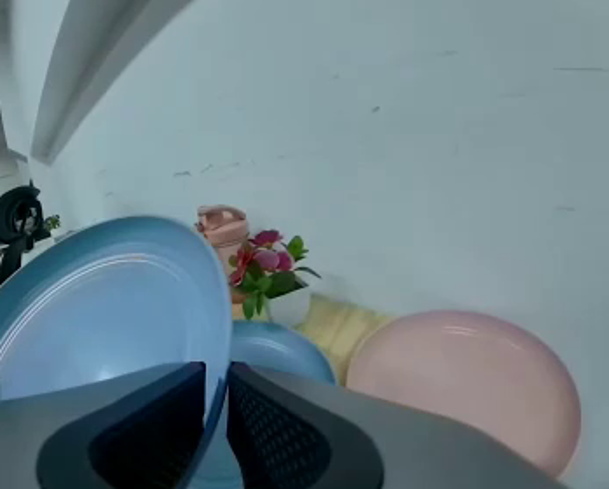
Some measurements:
Depth to the smaller blue plate seen at (281, 353), please. In m, please.
Approx. 0.324 m
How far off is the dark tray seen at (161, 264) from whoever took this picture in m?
Not in view
